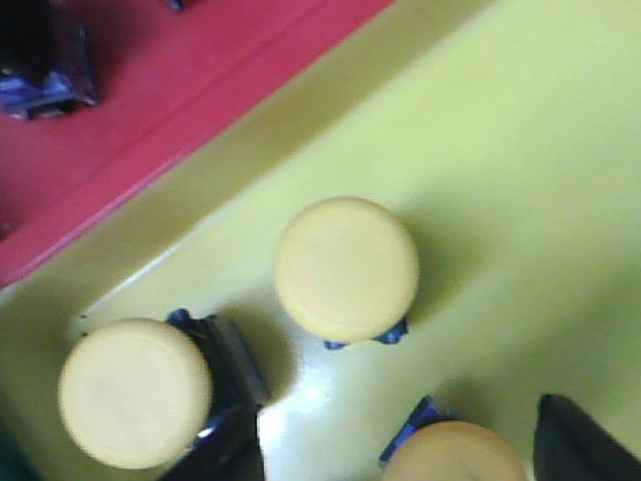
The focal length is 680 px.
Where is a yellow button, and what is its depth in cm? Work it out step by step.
Pixel: (348, 266)
Opposite edges: (346, 198), (346, 342)
Size in pixels = 342 - 198 = 144 px
True size ≈ 3.7 cm
Distance = focal length * true size / size in pixels = 680 * 3.7 / 144 = 17.5 cm
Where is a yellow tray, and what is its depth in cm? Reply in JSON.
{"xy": [607, 158], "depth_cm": 25.2}
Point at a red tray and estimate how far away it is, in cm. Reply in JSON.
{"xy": [176, 75], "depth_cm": 26.0}
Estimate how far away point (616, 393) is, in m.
0.243
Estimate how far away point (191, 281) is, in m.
0.252
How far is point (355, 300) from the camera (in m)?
0.174
